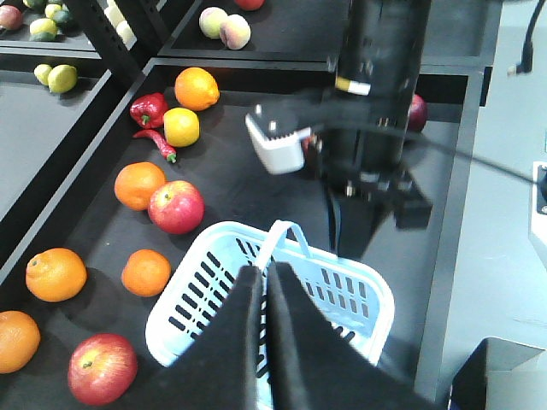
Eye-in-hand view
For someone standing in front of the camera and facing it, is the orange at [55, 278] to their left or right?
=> right
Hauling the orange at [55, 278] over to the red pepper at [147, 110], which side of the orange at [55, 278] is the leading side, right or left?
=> right
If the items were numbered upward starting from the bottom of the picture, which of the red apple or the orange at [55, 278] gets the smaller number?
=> the red apple
